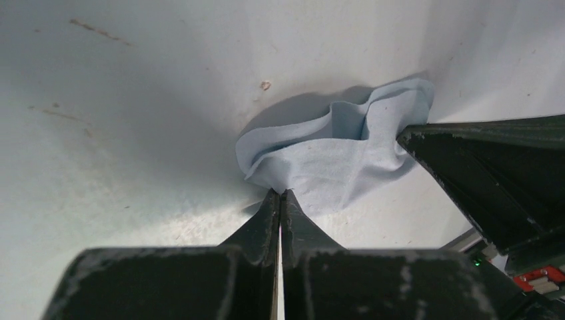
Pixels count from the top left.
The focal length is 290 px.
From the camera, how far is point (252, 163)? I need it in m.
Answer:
0.135
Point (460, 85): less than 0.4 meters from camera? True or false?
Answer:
true
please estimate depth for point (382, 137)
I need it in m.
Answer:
0.168
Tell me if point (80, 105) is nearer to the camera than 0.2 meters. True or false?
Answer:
true
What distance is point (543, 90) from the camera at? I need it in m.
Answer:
0.248
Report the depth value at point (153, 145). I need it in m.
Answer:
0.108
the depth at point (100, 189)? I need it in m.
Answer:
0.107
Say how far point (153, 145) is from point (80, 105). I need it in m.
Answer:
0.026
